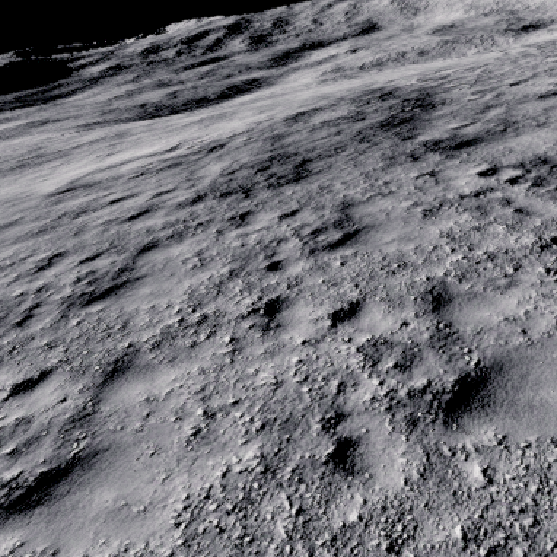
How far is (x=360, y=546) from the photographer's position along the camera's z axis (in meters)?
3.19

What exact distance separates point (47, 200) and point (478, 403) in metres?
14.1

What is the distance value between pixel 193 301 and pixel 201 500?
364 centimetres

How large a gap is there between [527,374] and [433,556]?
7.15 ft

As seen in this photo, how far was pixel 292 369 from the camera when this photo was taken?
16.7 ft

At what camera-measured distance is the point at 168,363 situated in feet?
18.3

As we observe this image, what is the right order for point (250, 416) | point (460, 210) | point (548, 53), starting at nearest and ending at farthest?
point (250, 416)
point (460, 210)
point (548, 53)

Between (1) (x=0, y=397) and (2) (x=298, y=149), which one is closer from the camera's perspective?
(1) (x=0, y=397)

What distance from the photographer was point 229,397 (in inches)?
191

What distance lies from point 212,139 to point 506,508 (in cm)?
1798

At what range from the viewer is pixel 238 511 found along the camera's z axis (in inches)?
141

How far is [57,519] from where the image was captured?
3740mm

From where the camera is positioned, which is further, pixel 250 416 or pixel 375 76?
pixel 375 76

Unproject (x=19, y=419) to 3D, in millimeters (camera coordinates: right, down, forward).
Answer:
(-2959, 1610, 5061)

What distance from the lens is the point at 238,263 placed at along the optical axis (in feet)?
26.0

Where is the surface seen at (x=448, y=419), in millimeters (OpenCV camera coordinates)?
(1512, 1269, 4136)

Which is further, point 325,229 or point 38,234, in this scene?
point 38,234

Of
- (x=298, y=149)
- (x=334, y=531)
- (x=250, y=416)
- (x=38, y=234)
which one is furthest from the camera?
(x=298, y=149)

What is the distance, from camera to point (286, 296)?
21.7 feet

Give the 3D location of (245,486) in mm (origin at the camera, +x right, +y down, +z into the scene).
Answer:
(-281, 1765, 3785)

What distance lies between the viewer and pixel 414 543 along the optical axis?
3162 millimetres

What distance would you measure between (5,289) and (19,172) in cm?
1345

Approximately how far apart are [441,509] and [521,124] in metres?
12.2
